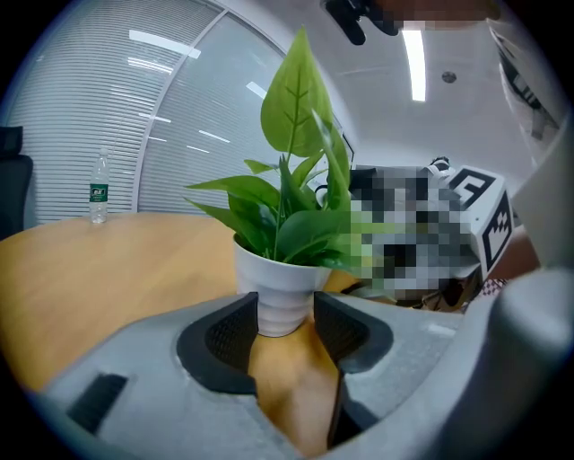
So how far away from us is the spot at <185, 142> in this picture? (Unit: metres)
0.60 metres

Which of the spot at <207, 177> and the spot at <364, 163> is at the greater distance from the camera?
The spot at <364, 163>

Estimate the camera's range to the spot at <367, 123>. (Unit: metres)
2.48 metres

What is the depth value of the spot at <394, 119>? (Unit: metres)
2.07 metres

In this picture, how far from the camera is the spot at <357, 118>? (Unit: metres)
2.35 metres

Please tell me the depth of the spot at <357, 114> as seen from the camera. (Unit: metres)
2.30 metres

